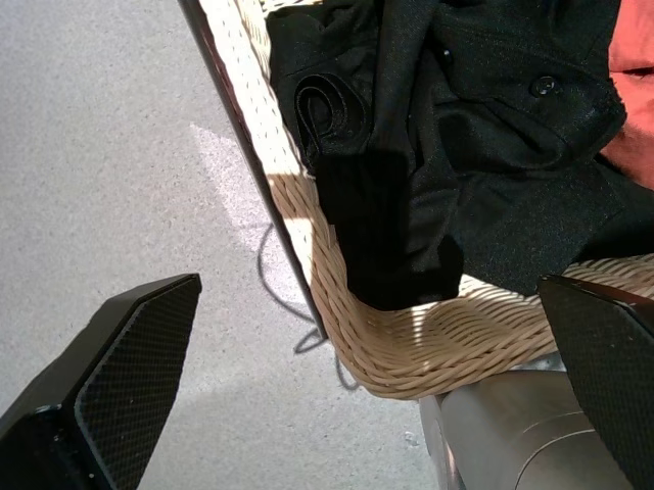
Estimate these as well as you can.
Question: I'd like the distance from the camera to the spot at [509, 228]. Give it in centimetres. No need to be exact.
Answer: 23

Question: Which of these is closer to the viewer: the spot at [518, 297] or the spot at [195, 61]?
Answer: spot at [518, 297]

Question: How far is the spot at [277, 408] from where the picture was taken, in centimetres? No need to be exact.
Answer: 63

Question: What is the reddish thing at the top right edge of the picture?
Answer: It is a piece of coral-red cloth.

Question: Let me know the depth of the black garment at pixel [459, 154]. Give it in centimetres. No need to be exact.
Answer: 21

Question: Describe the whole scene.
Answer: A woven basket holding dark, buttoned clothing and some reddish fabric sits above a speckled pale grey surface. Strong light casts sharp shadows, and two dark gripper fingers show at the left and right edges.

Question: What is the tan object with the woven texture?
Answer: It is a wicker basket.

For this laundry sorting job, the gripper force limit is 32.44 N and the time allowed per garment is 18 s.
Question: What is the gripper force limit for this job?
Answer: The gripper force limit is 32.44 N.

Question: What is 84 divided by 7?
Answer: It is 12.

